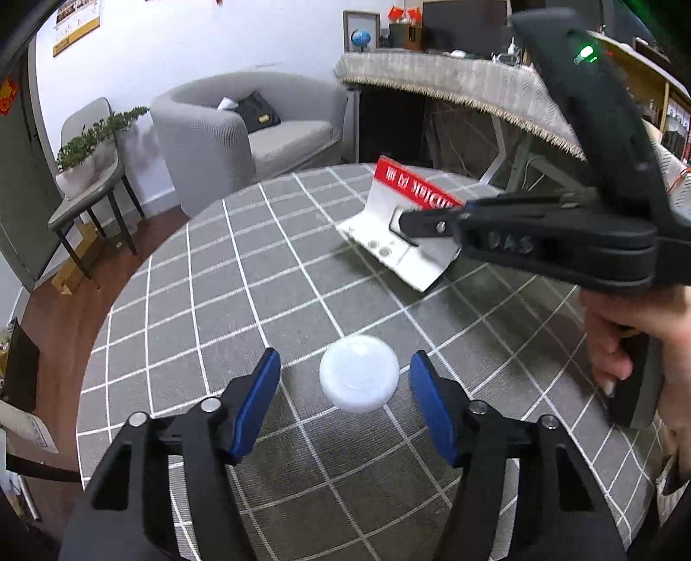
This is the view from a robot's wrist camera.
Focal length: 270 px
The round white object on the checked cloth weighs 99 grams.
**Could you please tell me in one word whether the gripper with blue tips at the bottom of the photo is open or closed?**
Open

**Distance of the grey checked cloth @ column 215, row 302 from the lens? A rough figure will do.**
162 mm.

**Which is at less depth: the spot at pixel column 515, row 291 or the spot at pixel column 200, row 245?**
The spot at pixel column 515, row 291.

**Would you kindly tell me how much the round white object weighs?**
99 grams

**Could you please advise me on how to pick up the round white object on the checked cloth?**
Grip it gently from both sides.

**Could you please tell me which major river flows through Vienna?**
The Danube

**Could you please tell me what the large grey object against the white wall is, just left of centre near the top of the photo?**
It is a grey armchair with a rounded back.

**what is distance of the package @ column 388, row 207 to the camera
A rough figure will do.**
177 mm.

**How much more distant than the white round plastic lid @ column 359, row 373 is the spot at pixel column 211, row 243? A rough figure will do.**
81 mm.

